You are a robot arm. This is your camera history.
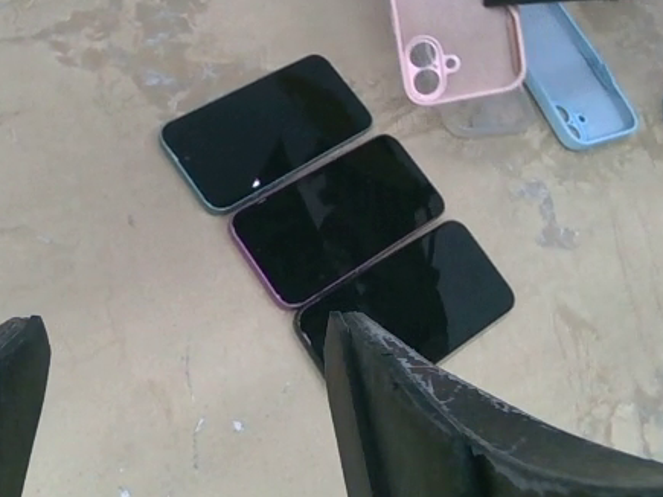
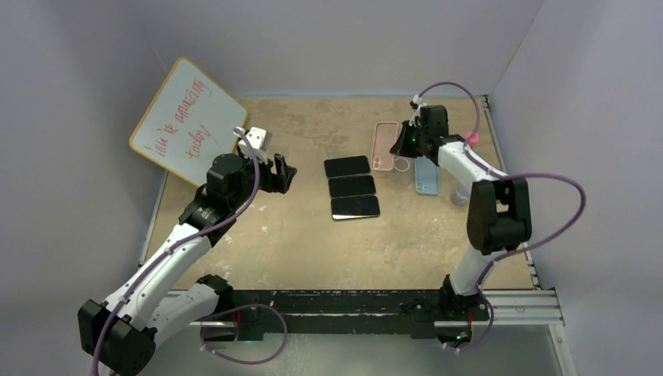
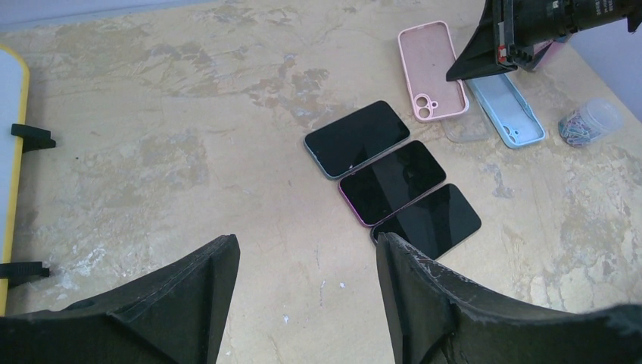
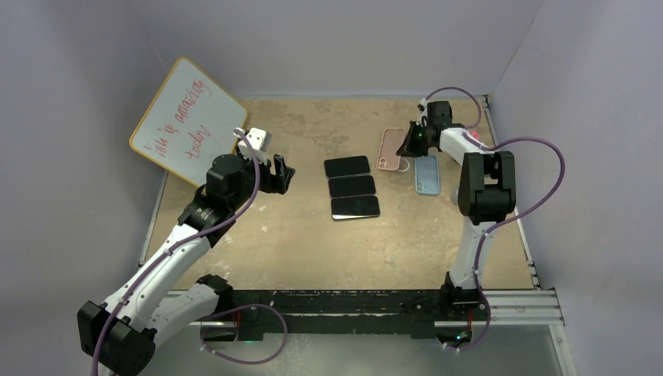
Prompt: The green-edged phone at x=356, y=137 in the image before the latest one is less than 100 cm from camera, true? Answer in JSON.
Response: {"answer": true}

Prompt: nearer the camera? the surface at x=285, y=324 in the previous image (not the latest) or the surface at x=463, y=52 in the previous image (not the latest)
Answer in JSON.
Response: {"answer": "surface at x=285, y=324 in the previous image (not the latest)"}

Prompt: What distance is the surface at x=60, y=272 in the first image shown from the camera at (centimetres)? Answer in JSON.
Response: {"answer_cm": 36.1}

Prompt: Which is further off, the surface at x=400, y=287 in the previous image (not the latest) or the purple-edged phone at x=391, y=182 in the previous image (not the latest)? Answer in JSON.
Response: {"answer": "purple-edged phone at x=391, y=182 in the previous image (not the latest)"}

